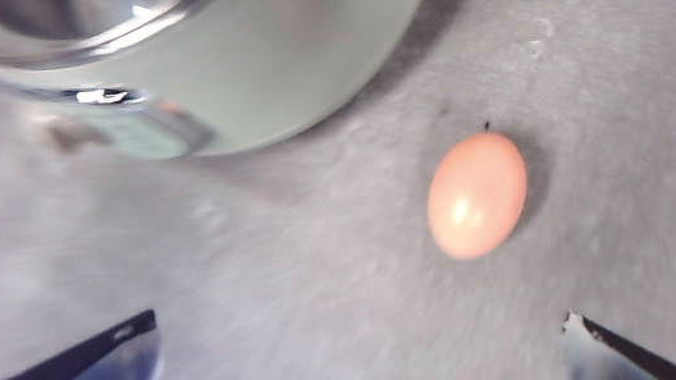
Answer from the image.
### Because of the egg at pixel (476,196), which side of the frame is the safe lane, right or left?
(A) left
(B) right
A

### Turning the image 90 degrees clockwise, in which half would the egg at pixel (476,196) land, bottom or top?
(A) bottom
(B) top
A

